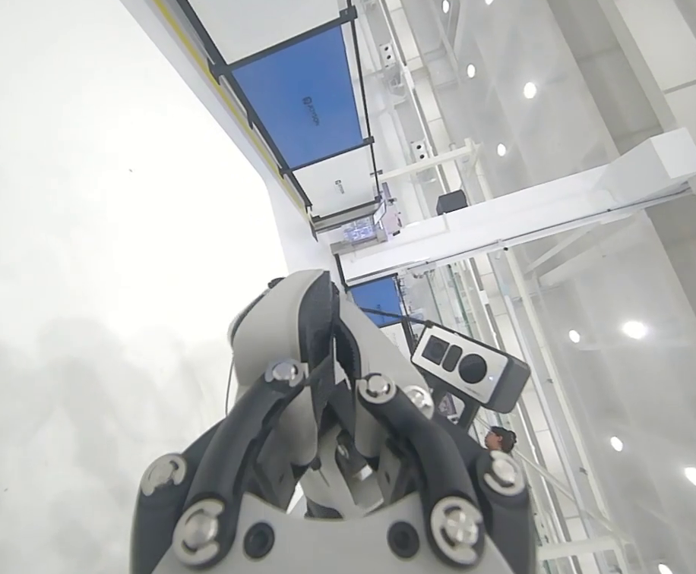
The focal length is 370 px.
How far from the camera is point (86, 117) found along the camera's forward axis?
25.4 centimetres

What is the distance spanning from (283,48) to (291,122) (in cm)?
62.4

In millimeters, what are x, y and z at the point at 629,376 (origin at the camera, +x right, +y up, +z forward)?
(3129, -999, 3939)

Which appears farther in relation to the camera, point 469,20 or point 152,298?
point 469,20

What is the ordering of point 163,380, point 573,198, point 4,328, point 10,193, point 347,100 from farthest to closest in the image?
point 573,198
point 347,100
point 163,380
point 10,193
point 4,328

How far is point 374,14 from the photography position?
5.15m

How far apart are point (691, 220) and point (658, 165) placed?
768 mm

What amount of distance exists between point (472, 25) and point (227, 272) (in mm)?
5757

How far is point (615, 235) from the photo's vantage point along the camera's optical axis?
3.75m

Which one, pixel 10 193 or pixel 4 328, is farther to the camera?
pixel 10 193

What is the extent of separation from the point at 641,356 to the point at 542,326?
5.221 feet

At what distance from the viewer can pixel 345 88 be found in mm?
2474

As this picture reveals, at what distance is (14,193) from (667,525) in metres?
5.65

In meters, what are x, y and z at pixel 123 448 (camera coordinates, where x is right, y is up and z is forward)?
(-0.141, -0.101, 0.204)

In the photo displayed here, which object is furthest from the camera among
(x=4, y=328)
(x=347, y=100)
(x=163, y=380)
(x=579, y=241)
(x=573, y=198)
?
(x=579, y=241)

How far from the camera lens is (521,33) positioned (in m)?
4.05

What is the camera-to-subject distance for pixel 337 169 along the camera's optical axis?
343.2cm

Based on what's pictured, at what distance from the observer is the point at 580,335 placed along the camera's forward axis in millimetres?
4571

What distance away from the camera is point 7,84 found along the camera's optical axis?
0.20m

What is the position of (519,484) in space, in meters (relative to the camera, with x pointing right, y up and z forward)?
(0.034, -0.039, 0.069)

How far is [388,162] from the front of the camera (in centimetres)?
535.5

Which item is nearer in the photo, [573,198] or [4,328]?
[4,328]

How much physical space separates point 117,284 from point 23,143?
0.10m
